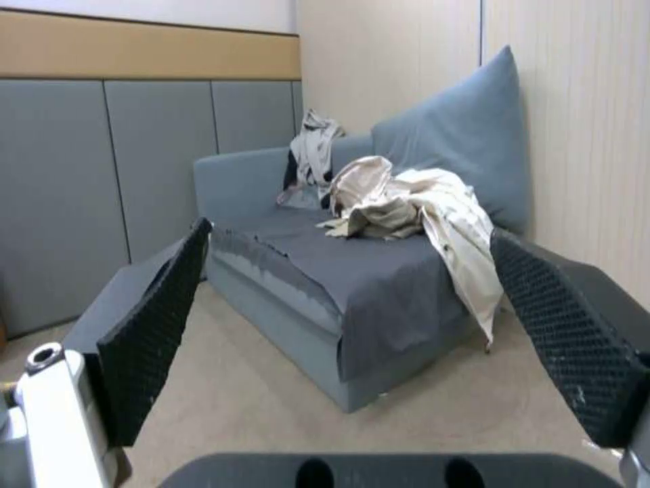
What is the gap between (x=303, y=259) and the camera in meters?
0.940

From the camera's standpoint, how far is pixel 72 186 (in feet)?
5.221

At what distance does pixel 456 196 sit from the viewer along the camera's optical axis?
3.360ft

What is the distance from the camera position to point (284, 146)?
6.976ft

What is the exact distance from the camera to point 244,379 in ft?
3.456

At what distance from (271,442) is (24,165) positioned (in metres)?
1.553

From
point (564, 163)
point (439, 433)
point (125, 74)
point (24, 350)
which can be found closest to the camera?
point (439, 433)

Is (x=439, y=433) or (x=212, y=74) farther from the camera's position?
(x=212, y=74)

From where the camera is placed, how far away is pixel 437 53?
1299 millimetres

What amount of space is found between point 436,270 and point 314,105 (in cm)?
139.9

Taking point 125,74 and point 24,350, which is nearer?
point 24,350

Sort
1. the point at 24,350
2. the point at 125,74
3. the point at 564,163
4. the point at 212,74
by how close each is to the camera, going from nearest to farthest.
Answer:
the point at 564,163 < the point at 24,350 < the point at 125,74 < the point at 212,74

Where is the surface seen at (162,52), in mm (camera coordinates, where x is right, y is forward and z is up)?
(-841, 1711, 759)

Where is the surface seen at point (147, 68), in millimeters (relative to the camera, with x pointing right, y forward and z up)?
(-908, 1685, 688)

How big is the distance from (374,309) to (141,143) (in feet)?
4.938

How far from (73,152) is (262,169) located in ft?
2.963

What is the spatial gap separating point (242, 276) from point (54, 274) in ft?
3.335

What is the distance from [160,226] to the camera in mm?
1816

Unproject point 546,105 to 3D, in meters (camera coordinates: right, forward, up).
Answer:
(0.685, 1.007, 0.327)

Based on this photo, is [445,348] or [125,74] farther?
[125,74]

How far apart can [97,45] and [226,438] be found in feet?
5.109

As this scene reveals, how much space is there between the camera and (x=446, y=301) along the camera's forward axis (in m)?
0.911

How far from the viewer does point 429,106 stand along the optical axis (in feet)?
3.942
